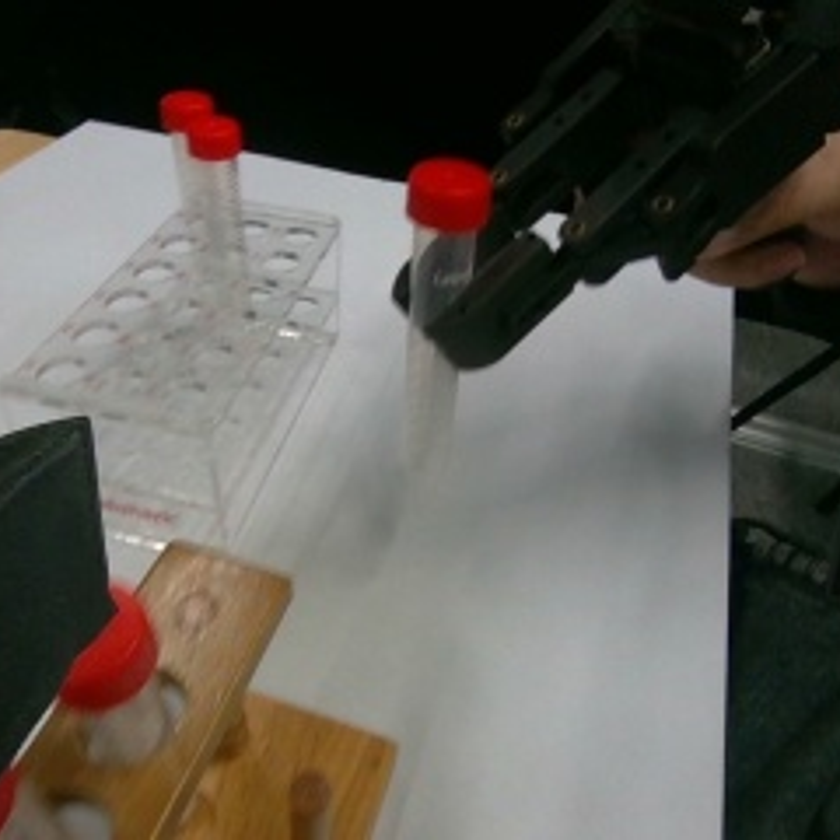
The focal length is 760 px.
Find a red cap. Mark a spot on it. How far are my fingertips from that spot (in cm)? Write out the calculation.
Where the fingertips would meet: pixel (460, 471), depth ≈ 11.4 cm
Red cap: pixel (449, 183), depth ≈ 18.7 cm
Ahead = object depth - fingertip depth = 18.7 - 11.4 = 7.3 cm
Right of the fingertips ≈ 0.4 cm
Down from the fingertips ≈ -6.6 cm
Total distance = √(ahead² + right² + down²) = √(7.3² + 0.4² + (-6.6)²) = 9.8 cm
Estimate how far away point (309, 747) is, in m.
0.232
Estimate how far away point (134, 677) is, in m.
0.130
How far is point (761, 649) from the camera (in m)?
0.329
